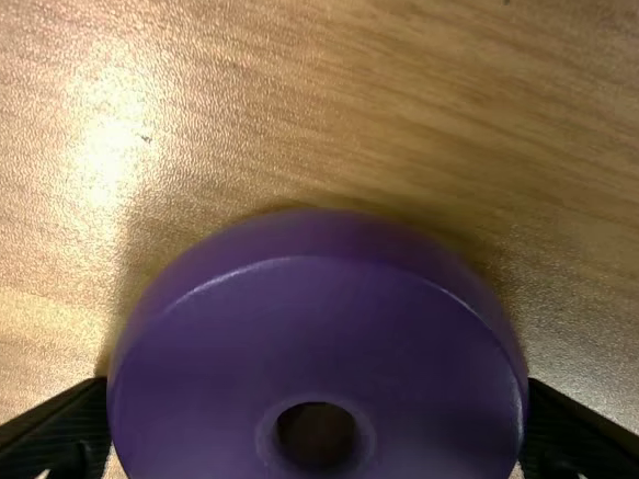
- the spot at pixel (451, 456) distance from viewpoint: 75 millimetres
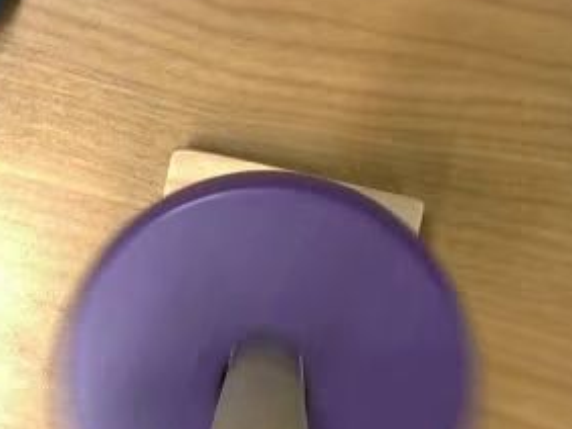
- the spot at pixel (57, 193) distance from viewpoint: 273 millimetres
